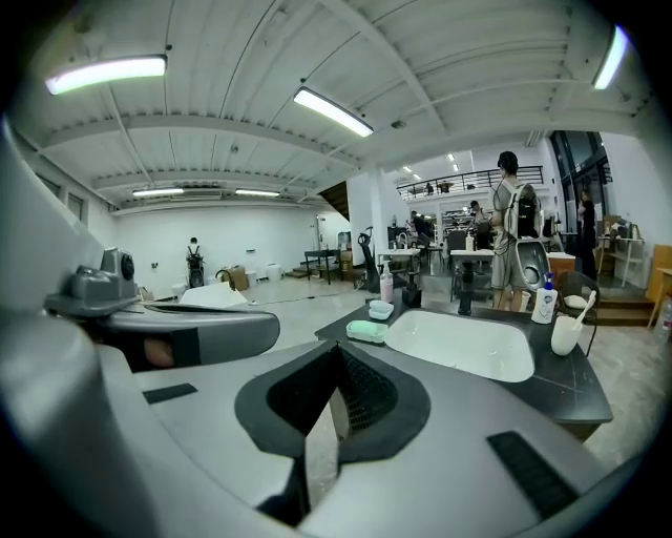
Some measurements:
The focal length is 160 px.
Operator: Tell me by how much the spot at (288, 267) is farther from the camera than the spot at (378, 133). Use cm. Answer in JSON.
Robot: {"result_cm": 337}
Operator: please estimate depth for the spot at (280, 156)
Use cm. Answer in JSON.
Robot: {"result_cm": 276}
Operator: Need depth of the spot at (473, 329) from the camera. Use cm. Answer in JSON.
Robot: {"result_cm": 44}
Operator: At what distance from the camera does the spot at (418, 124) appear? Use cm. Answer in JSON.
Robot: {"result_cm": 192}
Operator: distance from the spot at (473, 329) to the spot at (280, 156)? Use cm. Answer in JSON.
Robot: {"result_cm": 372}
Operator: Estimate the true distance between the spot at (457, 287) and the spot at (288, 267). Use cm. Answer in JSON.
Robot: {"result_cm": 510}
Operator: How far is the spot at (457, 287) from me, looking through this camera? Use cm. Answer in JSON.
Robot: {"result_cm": 228}
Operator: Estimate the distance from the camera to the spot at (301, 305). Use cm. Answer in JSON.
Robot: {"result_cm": 275}
